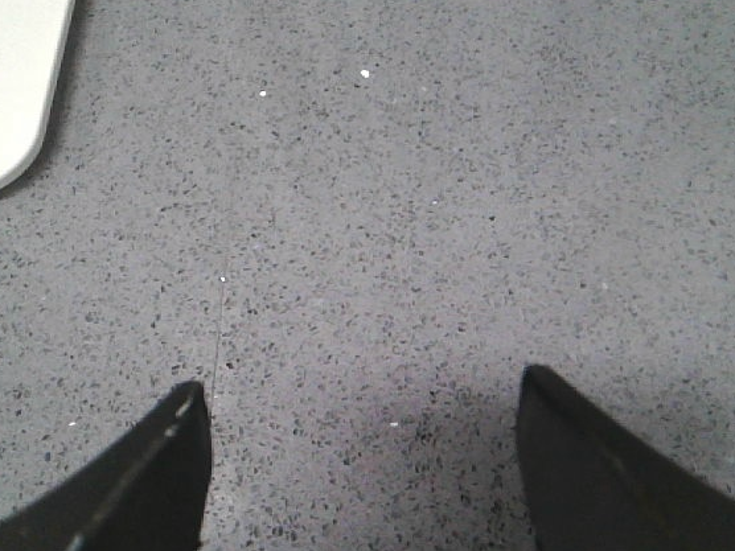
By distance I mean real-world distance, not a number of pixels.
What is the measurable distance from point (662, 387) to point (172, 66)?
0.906ft

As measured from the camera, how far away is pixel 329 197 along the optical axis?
300mm

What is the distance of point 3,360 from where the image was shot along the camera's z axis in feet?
0.891

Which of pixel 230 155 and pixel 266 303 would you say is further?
pixel 230 155

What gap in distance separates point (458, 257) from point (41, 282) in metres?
0.183

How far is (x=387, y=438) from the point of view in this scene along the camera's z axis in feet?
0.833

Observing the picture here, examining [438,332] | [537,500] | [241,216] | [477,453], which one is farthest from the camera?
[241,216]

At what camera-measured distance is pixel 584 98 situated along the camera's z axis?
31.9cm

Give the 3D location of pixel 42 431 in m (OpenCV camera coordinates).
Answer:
(-0.127, 0.061, 0.259)

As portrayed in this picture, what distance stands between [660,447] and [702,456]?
0.015 m

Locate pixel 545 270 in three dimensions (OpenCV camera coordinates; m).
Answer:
(0.076, -0.002, 0.281)

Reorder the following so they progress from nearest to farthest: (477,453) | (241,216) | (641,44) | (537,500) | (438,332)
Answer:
(537,500), (477,453), (438,332), (241,216), (641,44)

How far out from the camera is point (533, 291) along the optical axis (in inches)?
10.92

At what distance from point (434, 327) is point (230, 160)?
0.127 metres

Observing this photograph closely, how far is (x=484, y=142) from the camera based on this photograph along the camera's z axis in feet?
1.019

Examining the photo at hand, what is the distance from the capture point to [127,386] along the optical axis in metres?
0.265

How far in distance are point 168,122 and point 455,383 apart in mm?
189

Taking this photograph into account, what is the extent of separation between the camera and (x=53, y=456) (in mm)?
255

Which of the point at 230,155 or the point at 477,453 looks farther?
the point at 230,155

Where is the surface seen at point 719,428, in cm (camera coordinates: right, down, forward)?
(13.3, 5.7, 25.2)

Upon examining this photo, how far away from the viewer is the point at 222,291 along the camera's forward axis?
282mm

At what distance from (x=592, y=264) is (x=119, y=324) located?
0.203 m
